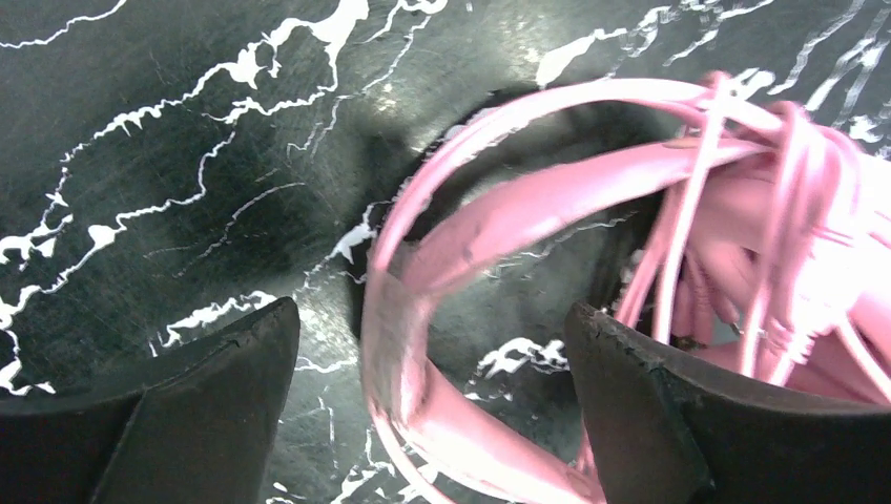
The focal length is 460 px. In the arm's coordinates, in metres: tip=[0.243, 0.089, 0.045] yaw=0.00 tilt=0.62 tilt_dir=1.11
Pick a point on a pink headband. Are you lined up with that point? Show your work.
Pink headband: at (768, 181)
Where the gripper would land if lowered vertically: (430, 310)
Gap right in the image ≈ 0.101 m
Gap up in the image ≈ 0.042 m
Image right, in the arm's axes = (cos(yaw), sin(yaw)) = (cos(0.00), sin(0.00)) = (1.000, 0.000)
Image up, in the arm's axes = (-sin(yaw), cos(yaw)) = (0.000, 1.000)
Move = gap right × image right + gap up × image up = 0.101 × (1.000, 0.000) + 0.042 × (0.000, 1.000) = (0.101, 0.042) m
Goal = tip + move = (0.243, 0.089) + (0.101, 0.042) = (0.344, 0.131) m
Length of the move = √(0.101² + 0.042²) = 0.109 m
Lined up (within 0.02 m)? 0.109 ≥ 0.02, so no
